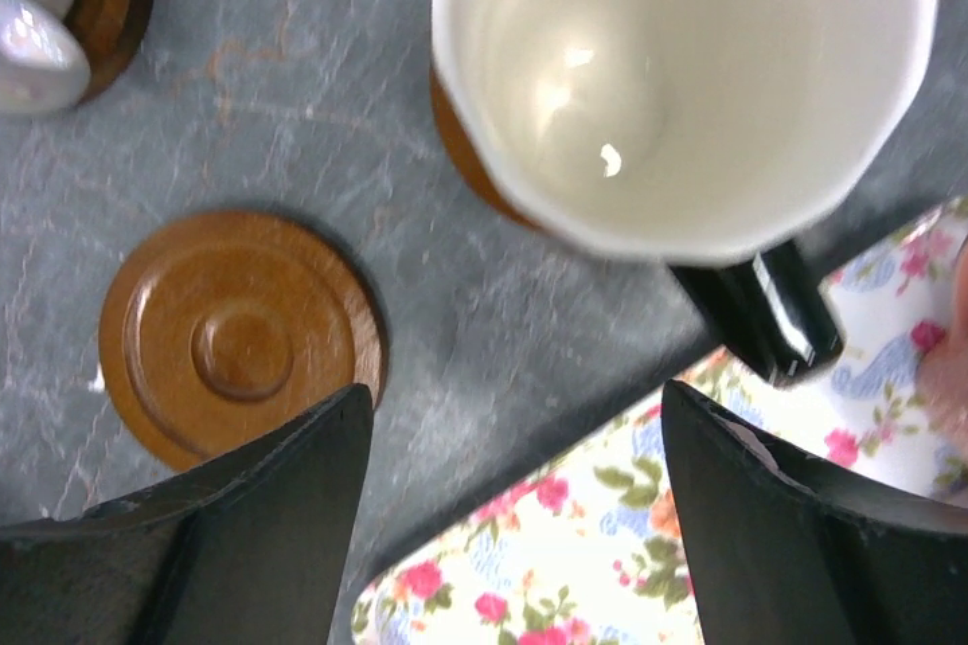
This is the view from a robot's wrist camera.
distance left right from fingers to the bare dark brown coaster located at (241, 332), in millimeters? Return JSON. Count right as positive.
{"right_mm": -105}

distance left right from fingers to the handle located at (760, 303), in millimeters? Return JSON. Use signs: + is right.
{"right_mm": 49}

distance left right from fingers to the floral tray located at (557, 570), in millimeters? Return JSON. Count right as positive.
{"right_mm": 17}

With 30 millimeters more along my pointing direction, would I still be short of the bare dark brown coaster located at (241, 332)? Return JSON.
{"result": true}

